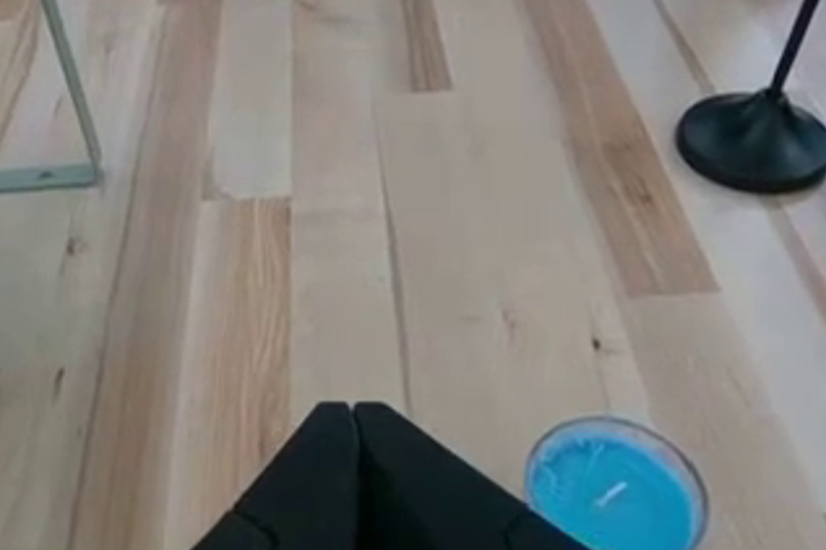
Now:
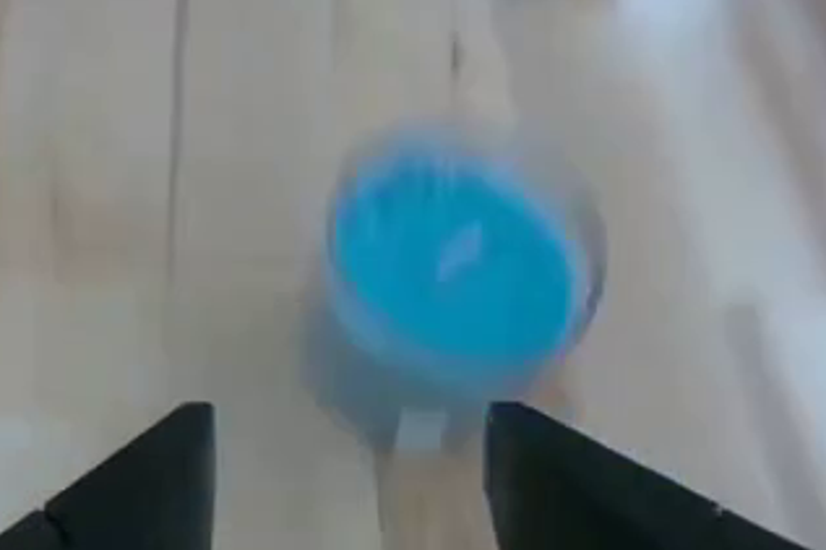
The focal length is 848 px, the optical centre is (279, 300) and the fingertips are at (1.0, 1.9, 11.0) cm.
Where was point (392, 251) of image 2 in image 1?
[567, 495]
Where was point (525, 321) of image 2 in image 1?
[662, 536]
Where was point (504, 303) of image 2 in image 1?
[647, 527]
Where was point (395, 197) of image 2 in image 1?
[566, 464]
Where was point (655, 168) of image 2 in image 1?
[757, 416]
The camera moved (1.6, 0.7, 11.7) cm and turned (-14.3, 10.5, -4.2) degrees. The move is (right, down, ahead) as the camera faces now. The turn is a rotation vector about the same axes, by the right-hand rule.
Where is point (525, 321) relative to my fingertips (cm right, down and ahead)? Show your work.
Match in image 1: (662, 536)
Lens distortion: too large to triangulate
Depth ≈ 15.9 cm
Right of the camera = (x − centre x) × depth ÷ focal length = (525 − 279) × 15.9 ÷ 848 = 4.6 cm
Down from the camera = (y − centre y) × depth ÷ focal length = (321 − 300) × 15.9 ÷ 848 = 0.4 cm
From the fingertips = (right, down, depth) − fingertips = (4.6, 0.4, 15.9) − (1.0, 1.9, 11.0) = (3.6, -1.5, 4.9) cm
If I closed now, would that point be between the fingertips? no
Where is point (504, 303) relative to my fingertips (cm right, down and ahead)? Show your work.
Match in image 1: (647, 527)
Lens distortion: too large to triangulate
Depth ≈ 16.1 cm
Right of the camera = (x − centre x) × depth ÷ focal length = (504 − 279) × 16.1 ÷ 848 = 4.3 cm
Down from the camera = (y − centre y) × depth ÷ focal length = (303 − 300) × 16.1 ÷ 848 = 0.1 cm
From the fingertips = (right, down, depth) − fingertips = (4.3, 0.1, 16.1) − (1.0, 1.9, 11.0) = (3.3, -1.8, 5.1) cm
If I closed now, would that point be between the fingertips? no
